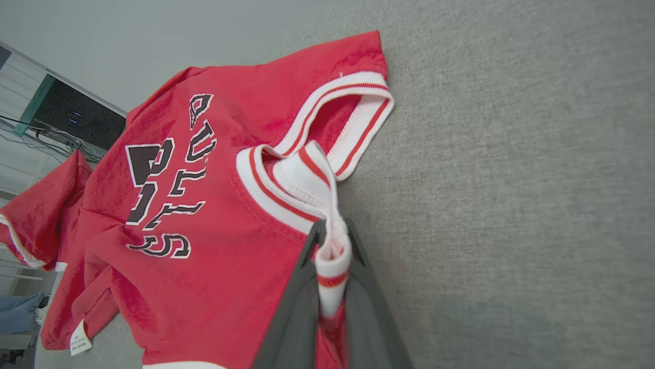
Seen from the camera, point (344, 117) lies at a depth of 15.4 cm.
From where the picture was taken, point (214, 341) is about 13.4 cm away.
From the lens, point (578, 199) is about 8.5 cm away.
Relative to the camera, point (541, 31) sits at a depth of 11.8 cm.
